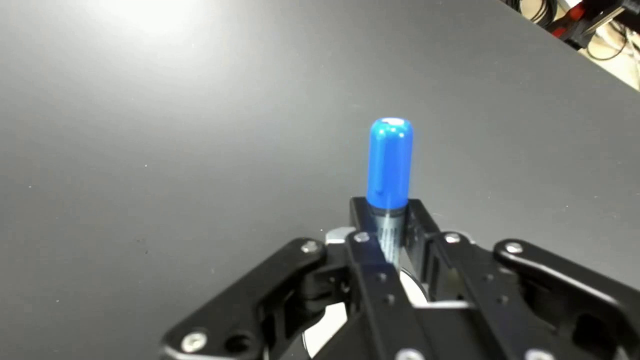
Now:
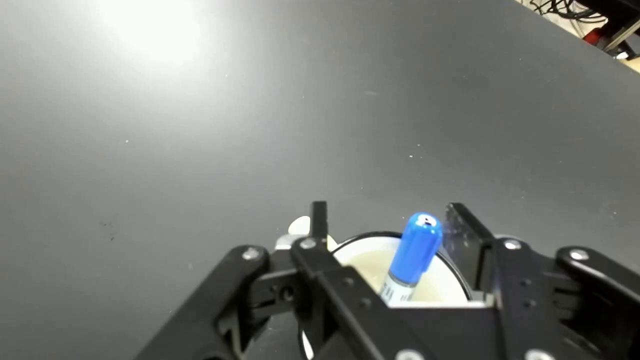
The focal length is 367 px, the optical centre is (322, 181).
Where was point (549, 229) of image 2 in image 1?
[510, 223]
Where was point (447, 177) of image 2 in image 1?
[425, 183]
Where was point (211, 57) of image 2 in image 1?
[210, 79]
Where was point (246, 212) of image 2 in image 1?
[255, 223]
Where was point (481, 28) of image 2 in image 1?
[460, 33]
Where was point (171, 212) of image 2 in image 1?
[192, 226]
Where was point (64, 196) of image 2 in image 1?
[100, 218]
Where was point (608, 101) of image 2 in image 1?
[573, 102]
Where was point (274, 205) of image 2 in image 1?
[278, 215]
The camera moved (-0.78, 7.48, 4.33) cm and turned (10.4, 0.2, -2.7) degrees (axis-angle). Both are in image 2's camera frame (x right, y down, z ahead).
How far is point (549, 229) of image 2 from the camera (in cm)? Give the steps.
Match in image 1: (510, 223)
Lens distortion: small
With the camera's turn undone = (510, 223) rotated by (-10.4, -0.2, 2.7) degrees = (512, 302)
Disparity in y = 302 − 229 = 73 px
Pixels from centre = 302 − 181 = 121 px
Depth = (focal length × move down − pixels from centre × move ahead) ÷ disparity = (367 × 7.48 − 121 × 4.33) ÷ 73 = (2745.16 − 523.93) ÷ 73 = 2221.23 ÷ 73 = 30.4 cm
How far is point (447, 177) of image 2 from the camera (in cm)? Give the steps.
Match in image 1: (425, 183)
Lens distortion: small
With the camera's turn undone = (425, 183) rotated by (-10.4, -0.2, 2.7) degrees = (424, 255)
Disparity in y = 255 − 177 = 78 px
Pixels from centre = 255 − 181 = 74 px
Depth = (focal length × move down − pixels from centre × move ahead) ÷ disparity = (367 × 7.48 − 74 × 4.33) ÷ 78 = (2745.16 − 320.42) ÷ 78 = 2424.74 ÷ 78 = 31.1 cm
